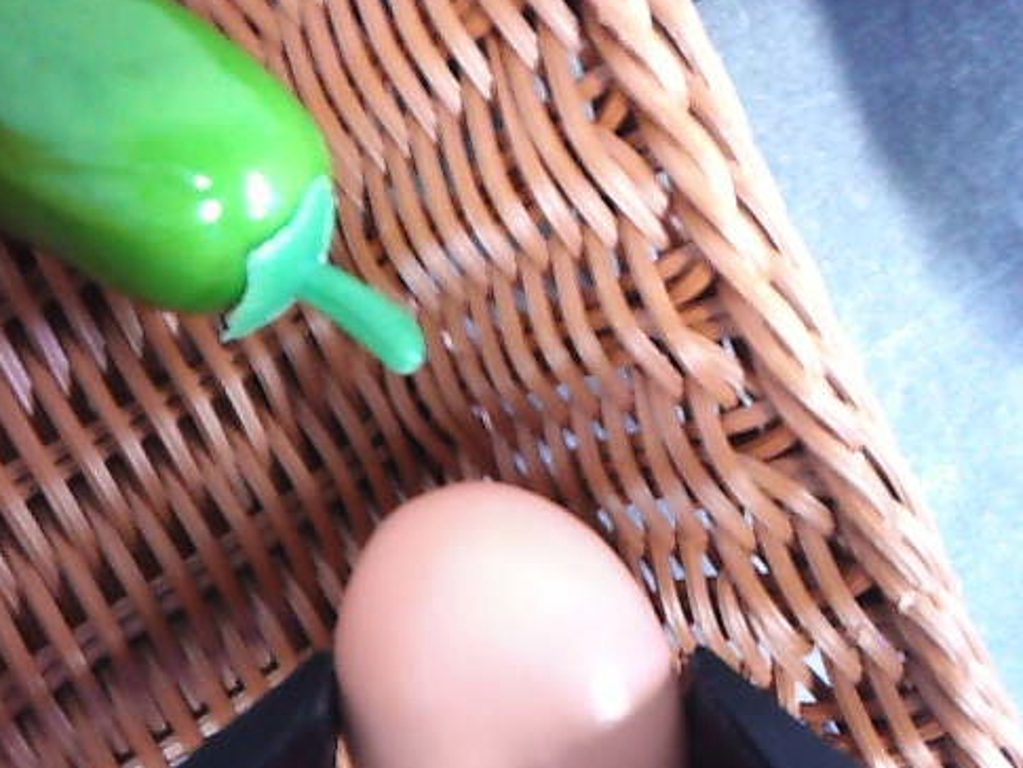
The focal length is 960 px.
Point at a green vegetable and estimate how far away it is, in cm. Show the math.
Location: (68, 121)
Endpoints: (63, 258), (199, 20)
Size in pixels = √((199 - 63)² + (258 - 20)²) = 274 px
Actual size ≈ 3.0 cm
Distance = focal length · actual size / size in pixels = 960 · 3.0 / 274 = 10.5 cm
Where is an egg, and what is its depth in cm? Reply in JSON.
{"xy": [509, 707], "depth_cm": 11.0}
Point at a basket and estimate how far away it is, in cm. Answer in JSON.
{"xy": [754, 427], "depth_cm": 11.8}
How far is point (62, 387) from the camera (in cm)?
12.9
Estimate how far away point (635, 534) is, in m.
0.13
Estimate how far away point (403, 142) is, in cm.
12.7
